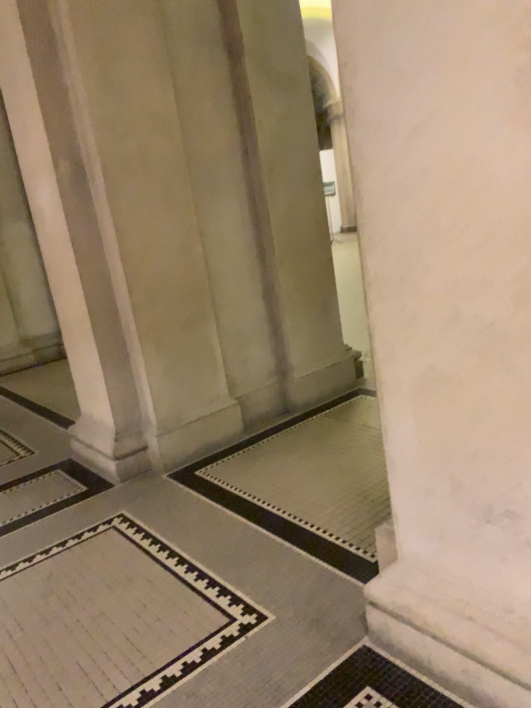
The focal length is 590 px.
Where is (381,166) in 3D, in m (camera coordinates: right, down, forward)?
(0.30, -0.46, 1.49)

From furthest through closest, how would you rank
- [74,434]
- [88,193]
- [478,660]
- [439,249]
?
1. [74,434]
2. [88,193]
3. [478,660]
4. [439,249]

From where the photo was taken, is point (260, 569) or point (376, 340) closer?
point (376, 340)

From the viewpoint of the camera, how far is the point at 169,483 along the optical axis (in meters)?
3.32

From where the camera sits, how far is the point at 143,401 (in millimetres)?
3404

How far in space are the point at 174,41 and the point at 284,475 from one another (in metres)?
2.55

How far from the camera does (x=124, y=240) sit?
3.26m

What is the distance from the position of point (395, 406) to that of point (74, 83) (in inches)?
97.3

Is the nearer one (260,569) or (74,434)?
(260,569)

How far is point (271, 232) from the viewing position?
3902 millimetres

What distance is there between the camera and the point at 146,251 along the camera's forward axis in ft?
10.9

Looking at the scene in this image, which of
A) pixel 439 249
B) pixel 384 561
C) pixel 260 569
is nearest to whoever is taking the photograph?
pixel 439 249

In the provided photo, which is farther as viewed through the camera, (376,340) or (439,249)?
(376,340)

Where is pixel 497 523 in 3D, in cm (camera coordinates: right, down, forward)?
(60, 45, 150)

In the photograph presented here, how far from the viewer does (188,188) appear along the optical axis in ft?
11.4

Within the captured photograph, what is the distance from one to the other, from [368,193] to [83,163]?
2.10 m

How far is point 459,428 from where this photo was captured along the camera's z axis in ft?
4.99

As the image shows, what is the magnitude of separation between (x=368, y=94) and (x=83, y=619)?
208 centimetres

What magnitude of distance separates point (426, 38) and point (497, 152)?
0.31 metres

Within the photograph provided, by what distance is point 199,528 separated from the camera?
279cm

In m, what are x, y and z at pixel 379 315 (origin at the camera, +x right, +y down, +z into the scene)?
(0.32, -0.09, 1.63)

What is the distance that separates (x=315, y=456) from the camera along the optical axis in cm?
335

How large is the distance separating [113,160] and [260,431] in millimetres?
1883
